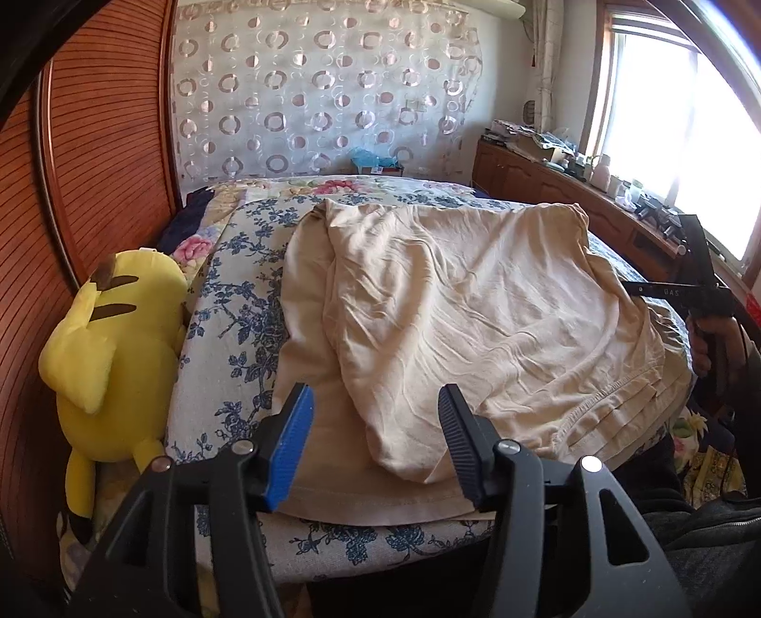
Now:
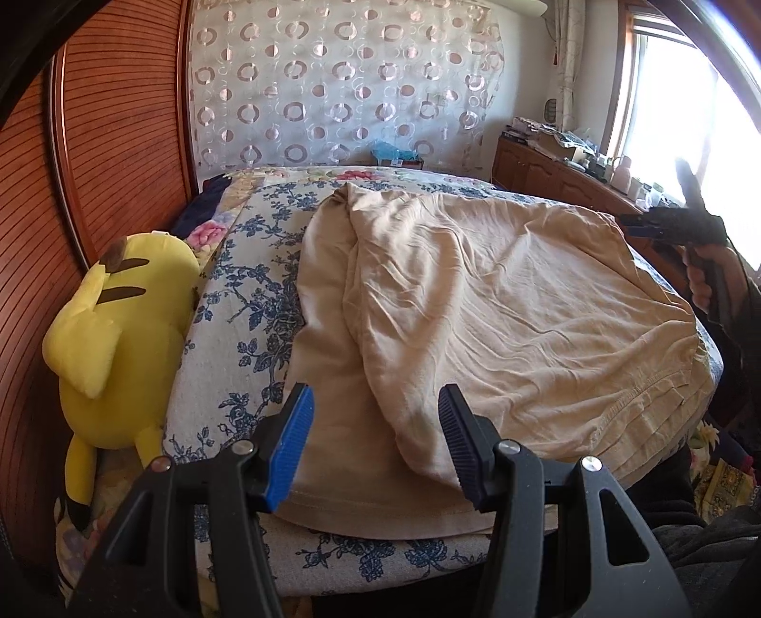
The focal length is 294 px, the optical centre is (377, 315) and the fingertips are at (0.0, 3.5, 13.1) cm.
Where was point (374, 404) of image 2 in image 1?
[352, 406]
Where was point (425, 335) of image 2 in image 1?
[395, 343]
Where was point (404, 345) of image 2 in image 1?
[376, 352]
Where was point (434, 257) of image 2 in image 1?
[406, 269]
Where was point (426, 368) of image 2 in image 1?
[395, 372]
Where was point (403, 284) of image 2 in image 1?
[376, 297]
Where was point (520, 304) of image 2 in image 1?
[489, 309]
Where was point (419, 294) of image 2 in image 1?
[391, 306]
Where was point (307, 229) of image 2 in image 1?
[288, 246]
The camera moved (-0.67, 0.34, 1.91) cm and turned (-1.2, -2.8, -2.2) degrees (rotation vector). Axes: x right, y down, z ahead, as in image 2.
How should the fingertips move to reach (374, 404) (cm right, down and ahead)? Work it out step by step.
Same point in image 1: (352, 406)
Lens distortion: too large to triangulate
Depth ≈ 14.6 cm
Right of the camera = (x - centre x) * depth / focal length = (374 - 377) * 14.6 / 294 = -0.1 cm
Down from the camera = (y - centre y) * depth / focal length = (404 - 315) * 14.6 / 294 = 4.4 cm
From the fingertips = (right, down, depth) - fingertips = (-0.1, 4.4, 14.6) - (0.0, 3.5, 13.1) = (-0.1, 0.9, 1.5) cm
If I closed now, would that point be between the fingertips? maybe
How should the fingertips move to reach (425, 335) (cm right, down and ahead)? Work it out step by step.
Same point in image 1: (395, 343)
Lens distortion: small
Corrected for the turn = (395, 343) rotated by (1.2, 2.8, 2.2) degrees = (408, 338)
Shift in x = 408 - 425 = -17 px
Pixels from centre = 408 - 377 = 31 px
Depth = (focal length * move right - pixels from centre * move ahead) / shift = (294 * (-0.67) - 31 * 1.91) / (-17) = (-196.98 - 59.21) / (-17) = -256.19 / (-17) = 15.1 cm
Right of the camera = (x - centre x) * depth / focal length = (425 - 377) * 15.1 / 294 = 2.5 cm
Down from the camera = (y - centre y) * depth / focal length = (335 - 315) * 15.1 / 294 = 1.0 cm
From the fingertips = (right, down, depth) - fingertips = (2.5, 1.0, 15.1) - (0.0, 3.5, 13.1) = (2.5, -2.5, 2.0) cm
If I closed now, would that point be between the fingertips? no
